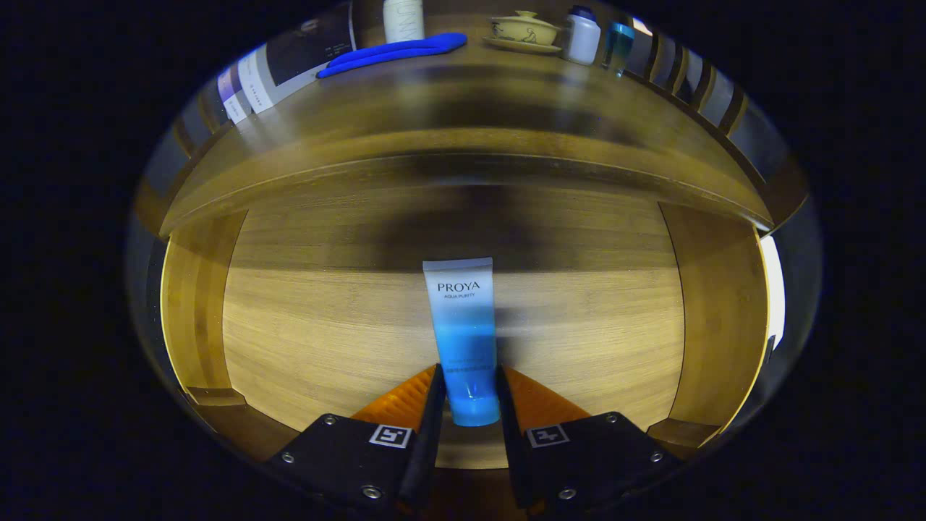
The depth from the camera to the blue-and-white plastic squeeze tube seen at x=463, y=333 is 5 inches.
